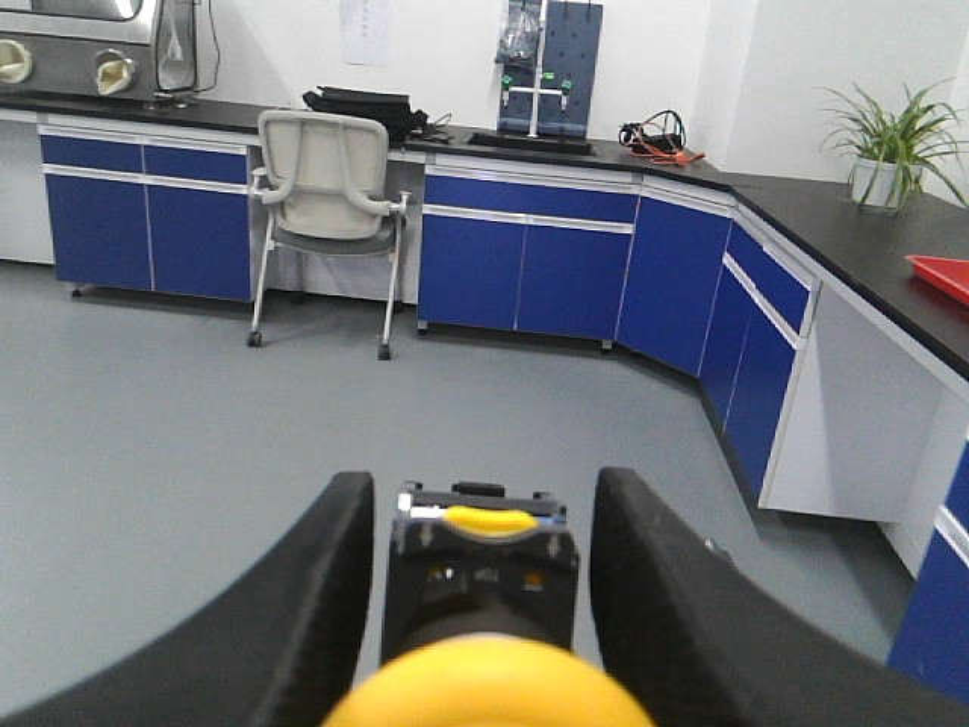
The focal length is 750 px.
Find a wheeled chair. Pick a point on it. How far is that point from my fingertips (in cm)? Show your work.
Where the fingertips would meet: at (483, 525), depth ~ 12.0 cm
Wheeled chair: at (323, 167), depth ~ 258.7 cm
Ahead = object depth - fingertip depth = 258.7 - 12.0 = 246.7 cm
Right of the fingertips ~ -55.1 cm
Down from the fingertips ~ -62.3 cm
Straight-line distance = sqrt(ahead**2 + right**2 + down**2) = sqrt(246.7**2 + (-55.1)**2 + (-62.3)**2) = 260.3 cm
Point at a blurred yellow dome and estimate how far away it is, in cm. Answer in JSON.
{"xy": [485, 689], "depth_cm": 7.5}
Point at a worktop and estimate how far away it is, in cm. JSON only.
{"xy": [848, 227], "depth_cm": 192.1}
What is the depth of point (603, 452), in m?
2.26
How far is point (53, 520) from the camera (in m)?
1.75
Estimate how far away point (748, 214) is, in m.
2.27
